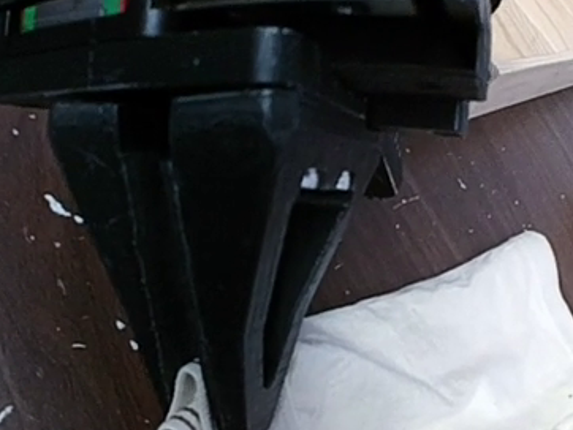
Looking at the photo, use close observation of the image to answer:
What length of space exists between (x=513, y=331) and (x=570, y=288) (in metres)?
0.079

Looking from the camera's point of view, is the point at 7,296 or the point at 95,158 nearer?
the point at 95,158

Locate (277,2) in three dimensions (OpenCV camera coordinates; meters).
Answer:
(-0.001, -0.032, 0.077)

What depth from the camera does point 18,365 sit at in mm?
149

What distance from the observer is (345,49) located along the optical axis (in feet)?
0.282

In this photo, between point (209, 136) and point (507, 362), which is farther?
point (507, 362)

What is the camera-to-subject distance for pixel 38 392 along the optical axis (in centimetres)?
14.8

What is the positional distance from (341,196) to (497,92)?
203 mm

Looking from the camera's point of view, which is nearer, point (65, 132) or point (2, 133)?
point (65, 132)

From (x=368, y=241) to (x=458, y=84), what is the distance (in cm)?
14.0

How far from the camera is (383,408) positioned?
0.176m

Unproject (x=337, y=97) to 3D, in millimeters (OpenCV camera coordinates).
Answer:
(9, -21, 96)

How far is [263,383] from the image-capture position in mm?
118

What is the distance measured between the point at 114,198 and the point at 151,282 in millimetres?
18

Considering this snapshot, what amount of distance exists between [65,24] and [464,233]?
21.5 centimetres

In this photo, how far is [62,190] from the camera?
0.599 feet

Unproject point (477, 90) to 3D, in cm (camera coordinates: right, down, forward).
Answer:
(3.5, -2.3, 9.3)

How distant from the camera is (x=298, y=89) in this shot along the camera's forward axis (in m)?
0.078

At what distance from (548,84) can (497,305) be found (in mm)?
197

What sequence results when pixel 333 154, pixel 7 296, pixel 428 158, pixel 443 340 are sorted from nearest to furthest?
pixel 333 154 → pixel 7 296 → pixel 443 340 → pixel 428 158

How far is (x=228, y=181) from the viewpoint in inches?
3.27

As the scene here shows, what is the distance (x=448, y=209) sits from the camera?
0.259 meters

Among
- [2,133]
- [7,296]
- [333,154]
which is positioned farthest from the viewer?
[2,133]
